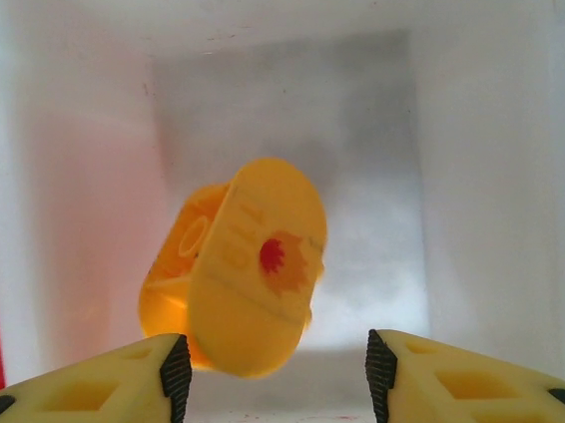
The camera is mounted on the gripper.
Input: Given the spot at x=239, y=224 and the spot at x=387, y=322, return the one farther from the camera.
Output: The spot at x=387, y=322.
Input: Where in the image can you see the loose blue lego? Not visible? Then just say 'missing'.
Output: missing
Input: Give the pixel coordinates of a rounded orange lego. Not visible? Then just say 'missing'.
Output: x=236, y=273
